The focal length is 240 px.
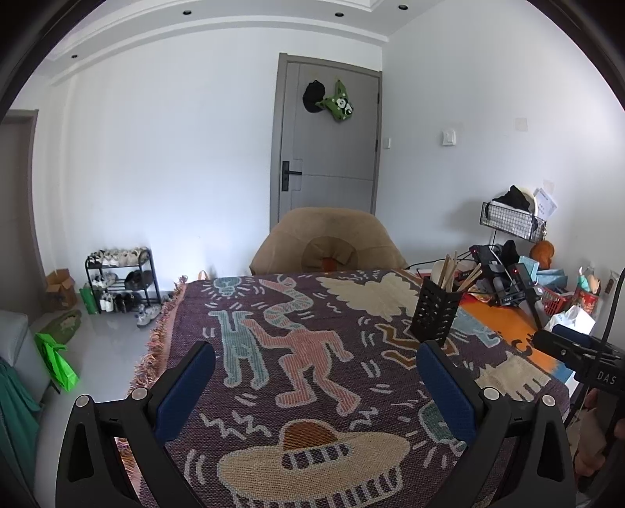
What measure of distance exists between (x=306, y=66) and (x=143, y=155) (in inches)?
56.40

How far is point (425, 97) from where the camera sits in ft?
3.678

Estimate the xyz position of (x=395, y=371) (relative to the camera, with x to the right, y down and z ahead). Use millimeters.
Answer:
(134, 165, 359)

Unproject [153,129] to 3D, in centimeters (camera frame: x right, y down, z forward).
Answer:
(-122.6, -108.2, 129.0)

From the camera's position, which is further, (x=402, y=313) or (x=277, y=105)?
(x=277, y=105)

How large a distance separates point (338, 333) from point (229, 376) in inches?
8.67

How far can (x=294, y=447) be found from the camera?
0.754 ft

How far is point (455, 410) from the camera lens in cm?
6.7

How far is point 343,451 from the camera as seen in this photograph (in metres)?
0.226

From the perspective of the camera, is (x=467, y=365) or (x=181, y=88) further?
(x=181, y=88)

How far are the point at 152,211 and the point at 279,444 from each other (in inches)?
75.78

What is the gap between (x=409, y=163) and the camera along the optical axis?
1431 millimetres

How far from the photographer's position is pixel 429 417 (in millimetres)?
264

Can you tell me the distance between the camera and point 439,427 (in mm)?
246

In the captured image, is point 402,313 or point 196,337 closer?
point 196,337

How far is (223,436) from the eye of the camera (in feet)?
0.757

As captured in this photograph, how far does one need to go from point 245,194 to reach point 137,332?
132.9 cm

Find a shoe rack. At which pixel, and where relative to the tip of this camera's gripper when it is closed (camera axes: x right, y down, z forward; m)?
[121, 281], offset (-1.606, 0.046, 1.396)
